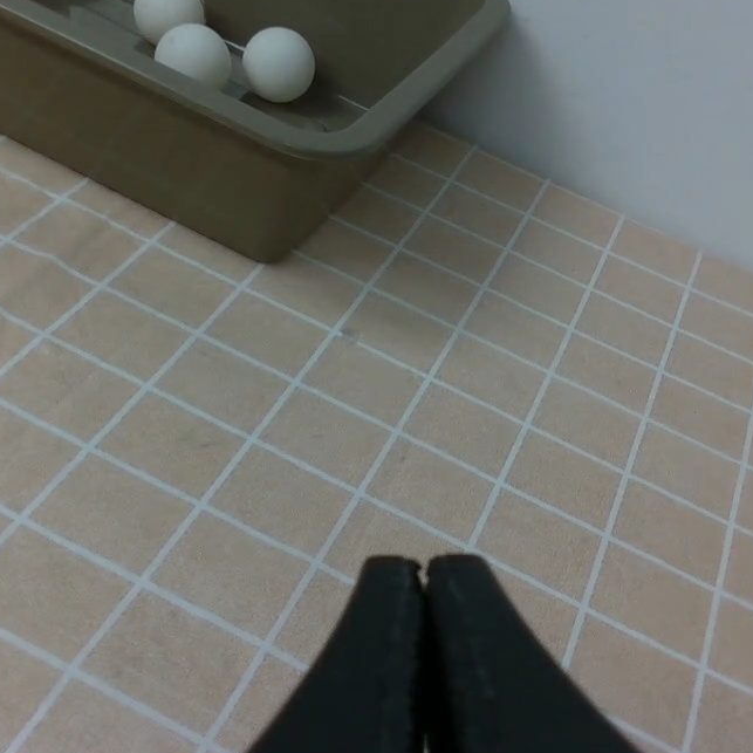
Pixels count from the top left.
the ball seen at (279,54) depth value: 57.2 cm
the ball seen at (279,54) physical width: 3.8 cm
